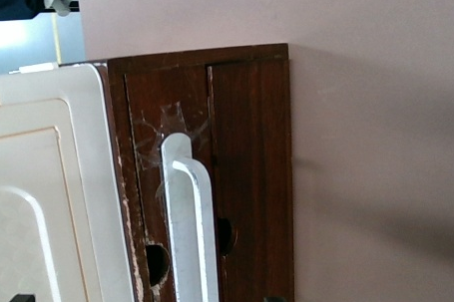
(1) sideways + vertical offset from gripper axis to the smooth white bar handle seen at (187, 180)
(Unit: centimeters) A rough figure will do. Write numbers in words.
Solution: right by two centimetres and up by one centimetre
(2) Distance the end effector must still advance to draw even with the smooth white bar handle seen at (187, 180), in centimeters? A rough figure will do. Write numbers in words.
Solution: seventeen centimetres
